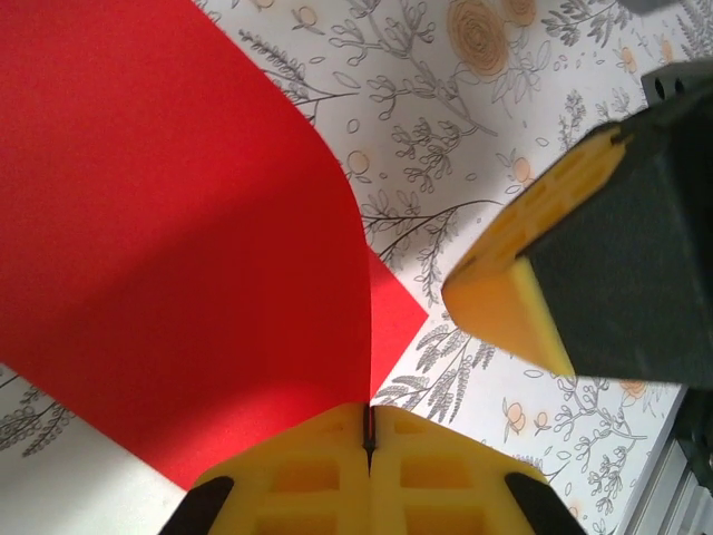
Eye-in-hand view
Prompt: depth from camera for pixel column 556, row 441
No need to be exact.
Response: The depth is 213 millimetres.

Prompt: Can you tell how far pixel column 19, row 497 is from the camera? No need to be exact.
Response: It's about 106 millimetres away.

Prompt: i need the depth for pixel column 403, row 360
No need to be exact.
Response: It's about 168 millimetres away.

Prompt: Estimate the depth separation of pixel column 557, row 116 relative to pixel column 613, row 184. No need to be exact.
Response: Pixel column 557, row 116 is farther by 140 millimetres.

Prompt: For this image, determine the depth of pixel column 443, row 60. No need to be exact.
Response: 189 millimetres or so.

